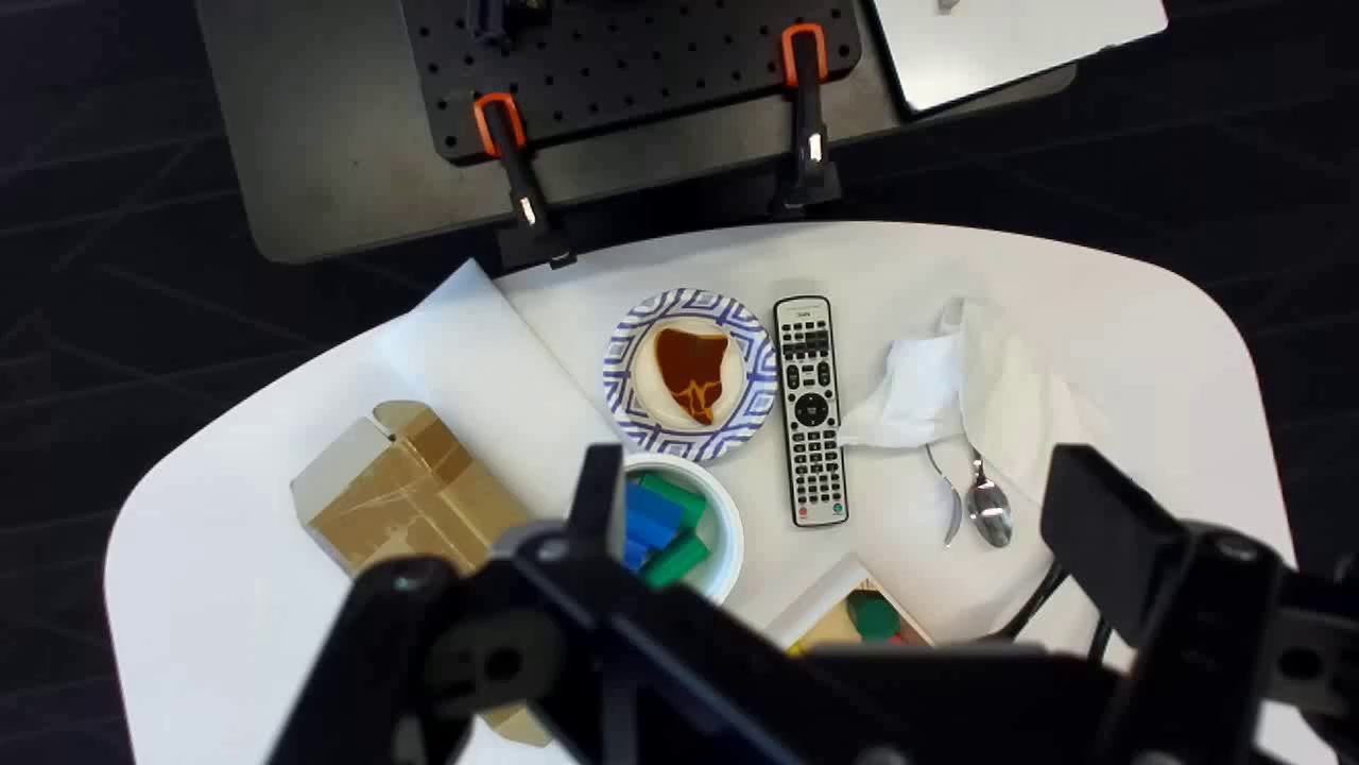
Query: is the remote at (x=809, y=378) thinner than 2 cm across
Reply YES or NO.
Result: NO.
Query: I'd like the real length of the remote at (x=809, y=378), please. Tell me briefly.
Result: About 20.7 cm.
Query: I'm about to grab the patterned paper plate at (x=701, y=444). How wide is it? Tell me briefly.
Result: About 15.3 cm.
